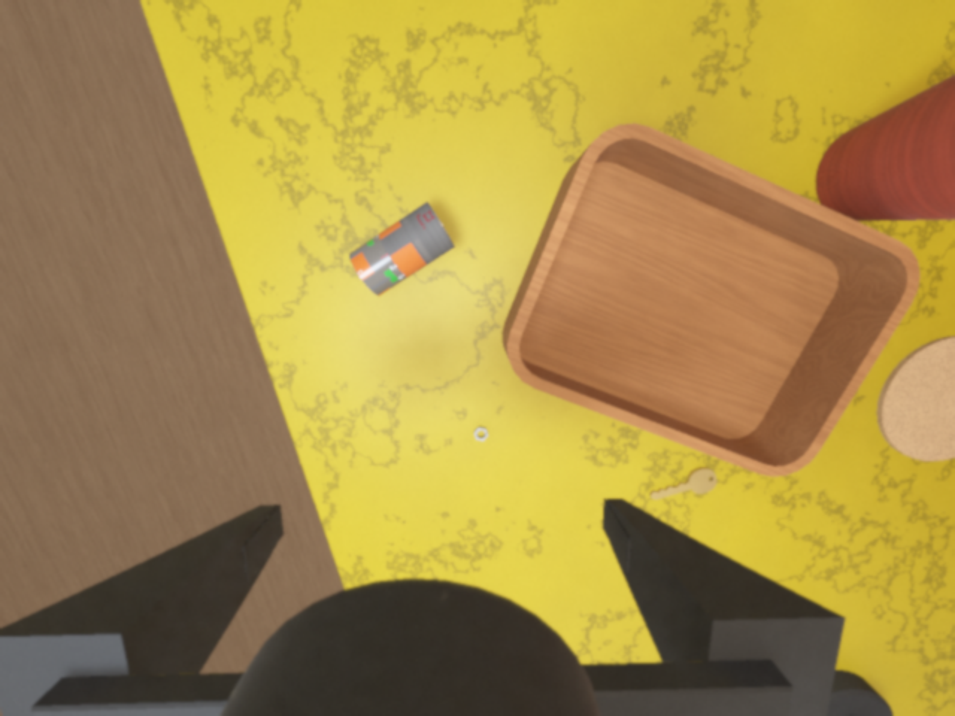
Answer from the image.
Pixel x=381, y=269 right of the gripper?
no
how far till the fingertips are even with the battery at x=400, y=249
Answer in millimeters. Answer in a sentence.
Ignoring sideways offset, the battery at x=400, y=249 is ahead of the fingertips along the gripper's pointing direction by 127 mm.
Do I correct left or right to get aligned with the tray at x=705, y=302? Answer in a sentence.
To reach the tray at x=705, y=302, the hand has to go right.
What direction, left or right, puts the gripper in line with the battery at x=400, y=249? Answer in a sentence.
With the gripper as reference, the battery at x=400, y=249 sits to the left.
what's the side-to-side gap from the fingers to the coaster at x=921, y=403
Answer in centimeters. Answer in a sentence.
To line the gripper up with the coaster at x=921, y=403, it needs to move 35 cm right.
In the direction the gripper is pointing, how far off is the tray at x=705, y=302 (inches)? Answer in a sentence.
The forward offset of the tray at x=705, y=302 from the gripper's fingertips along the approach axis is 6 in.
